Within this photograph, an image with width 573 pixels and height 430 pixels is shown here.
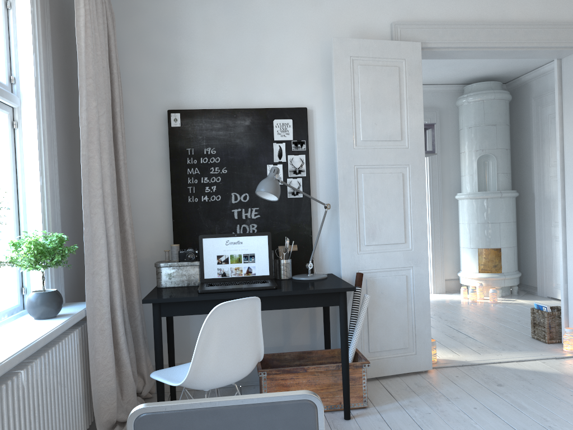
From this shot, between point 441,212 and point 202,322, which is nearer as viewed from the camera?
point 202,322

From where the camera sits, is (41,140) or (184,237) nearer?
(41,140)

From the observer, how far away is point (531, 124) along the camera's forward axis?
20.9ft

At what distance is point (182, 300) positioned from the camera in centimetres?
265

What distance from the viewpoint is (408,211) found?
3.49 metres

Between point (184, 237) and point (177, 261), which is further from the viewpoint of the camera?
point (184, 237)

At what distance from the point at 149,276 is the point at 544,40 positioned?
331 centimetres

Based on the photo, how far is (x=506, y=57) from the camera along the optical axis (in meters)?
3.85

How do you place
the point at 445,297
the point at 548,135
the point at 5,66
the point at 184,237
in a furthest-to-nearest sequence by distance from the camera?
1. the point at 445,297
2. the point at 548,135
3. the point at 184,237
4. the point at 5,66

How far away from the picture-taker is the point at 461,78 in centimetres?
639

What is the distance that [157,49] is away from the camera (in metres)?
3.37

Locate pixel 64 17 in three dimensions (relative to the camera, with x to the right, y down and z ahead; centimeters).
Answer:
(-132, -122, 295)

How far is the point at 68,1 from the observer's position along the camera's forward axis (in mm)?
3035

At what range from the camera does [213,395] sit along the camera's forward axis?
3280mm

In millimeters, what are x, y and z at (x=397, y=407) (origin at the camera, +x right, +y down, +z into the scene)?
(660, 1093, 2962)

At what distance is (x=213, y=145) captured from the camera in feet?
11.0

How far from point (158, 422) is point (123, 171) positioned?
7.40 feet

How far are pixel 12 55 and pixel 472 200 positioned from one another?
5.41m

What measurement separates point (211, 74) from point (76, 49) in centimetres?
86

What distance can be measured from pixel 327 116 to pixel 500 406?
2.15m

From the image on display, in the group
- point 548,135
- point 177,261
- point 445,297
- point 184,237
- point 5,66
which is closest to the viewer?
point 5,66

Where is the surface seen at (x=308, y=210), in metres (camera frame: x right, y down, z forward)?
(0.15, -0.10, 3.44)

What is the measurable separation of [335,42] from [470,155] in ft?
12.1
